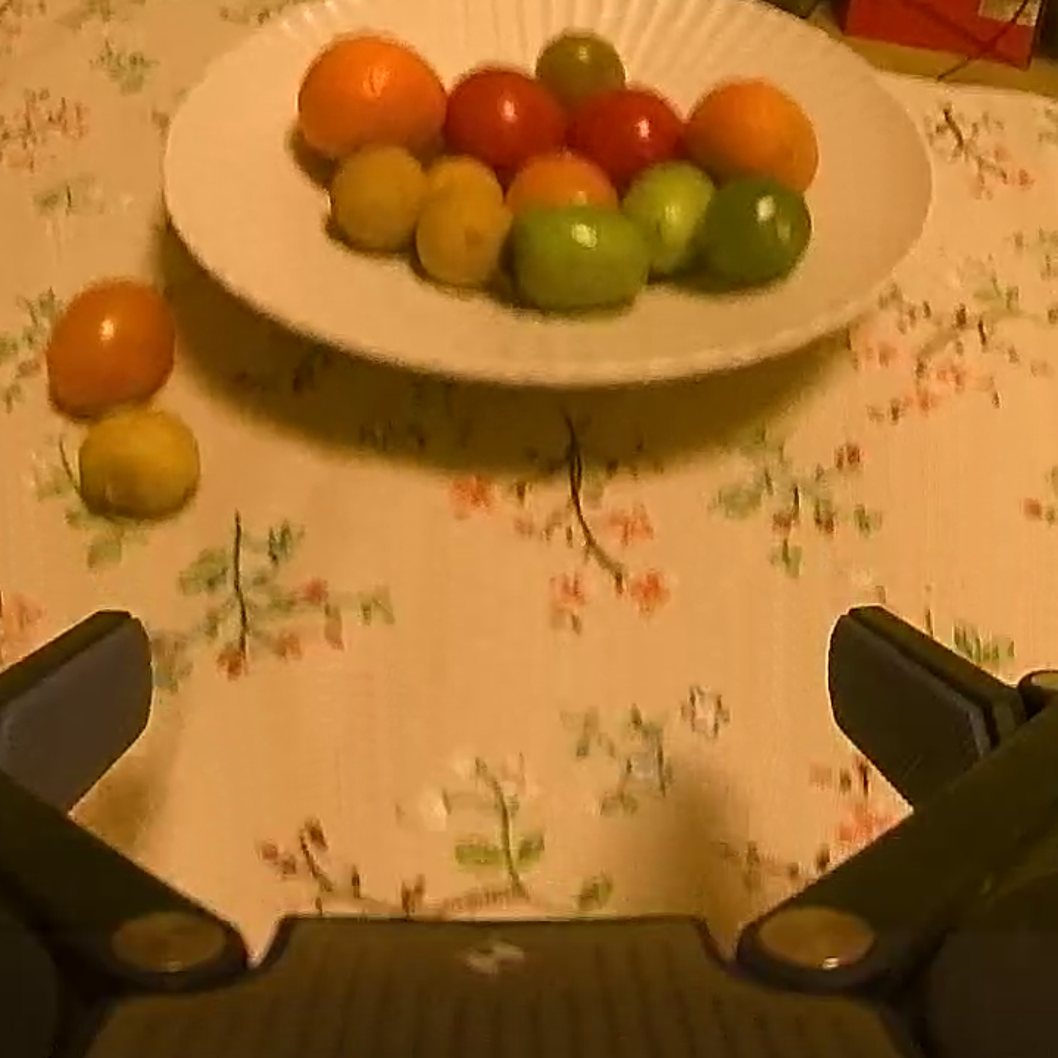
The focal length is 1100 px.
<question>With respect to the round olive-yellow fruit near [134, 467], is the orange fruit near [364, 94] on the right or the left as seen in the photo?</question>
<answer>Right.</answer>
<question>For the white plate near [249, 214] to reach the round olive-yellow fruit near [134, 467], which vertical direction in the image does it need to move?</question>
<answer>Down.</answer>
<question>In this gripper camera view, is the orange fruit near [364, 94] narrow enough to fit between fingers that open to 8 centimetres?</question>
<answer>Yes.</answer>
<question>Could you work out how the orange fruit near [364, 94] must move to reach the white plate near [249, 214], in terms of the camera's left/right, up/down and forward/back? Use centimetres. A rough figure will do.</question>
<answer>Left: 3 centimetres, down: 3 centimetres and back: 1 centimetre.</answer>
